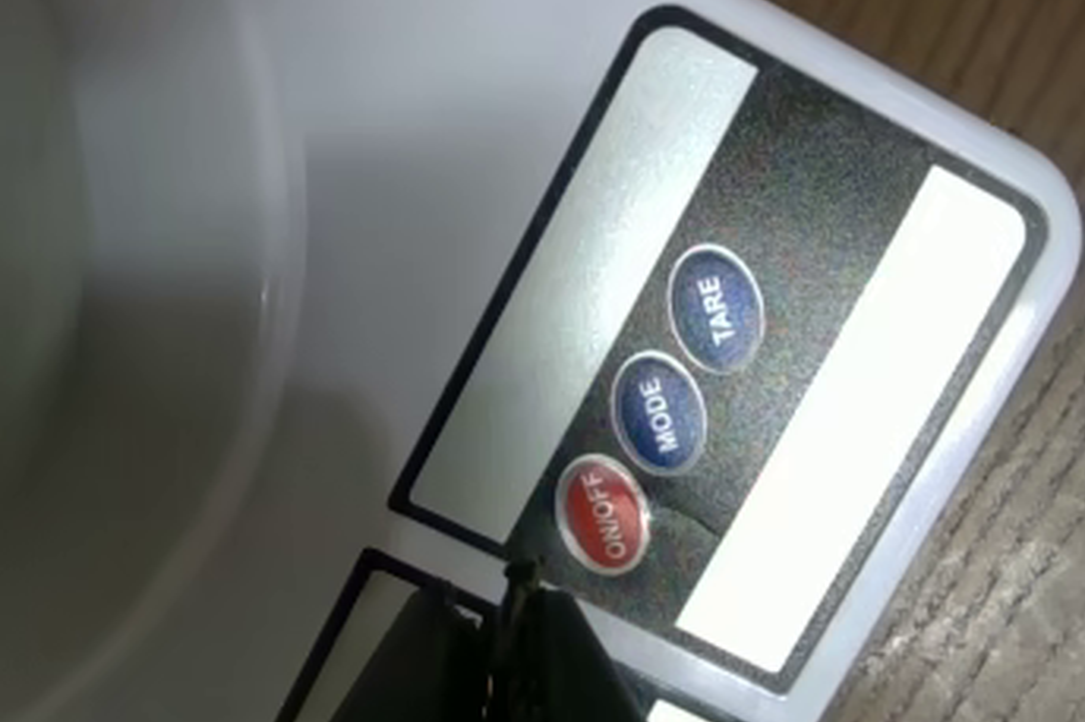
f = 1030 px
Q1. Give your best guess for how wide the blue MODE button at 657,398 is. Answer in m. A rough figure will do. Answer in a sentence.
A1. The width across the blue MODE button at 657,398 works out to 0.01 metres.

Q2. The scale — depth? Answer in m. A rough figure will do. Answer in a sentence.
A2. Judging by eye, the scale is 0.12 metres from the camera.

